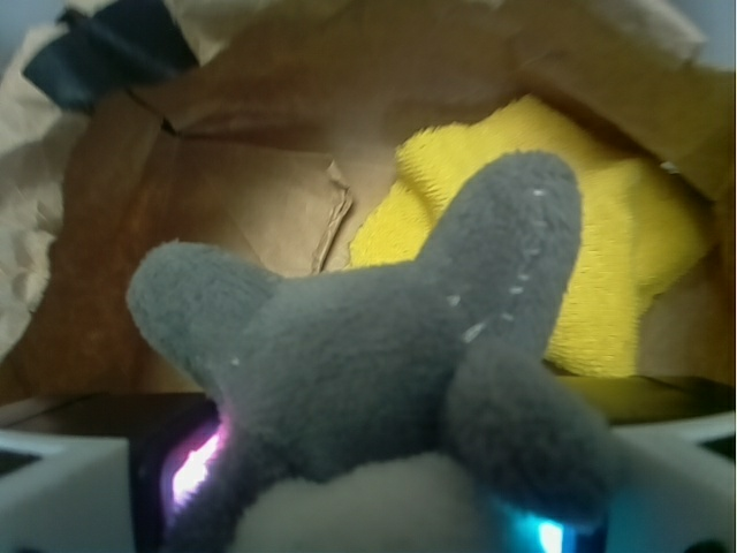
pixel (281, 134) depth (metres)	0.180
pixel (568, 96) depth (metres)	0.141
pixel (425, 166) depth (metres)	0.160
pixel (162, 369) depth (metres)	0.183
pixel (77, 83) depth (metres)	0.082
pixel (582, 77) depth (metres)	0.128
